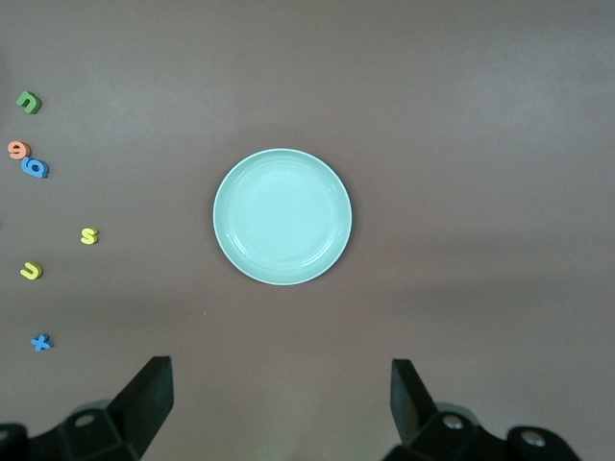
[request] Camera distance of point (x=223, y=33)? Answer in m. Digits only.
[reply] 0.510
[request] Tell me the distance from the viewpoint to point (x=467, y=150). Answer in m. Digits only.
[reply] 0.537
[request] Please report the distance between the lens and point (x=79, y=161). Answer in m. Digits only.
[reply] 0.545
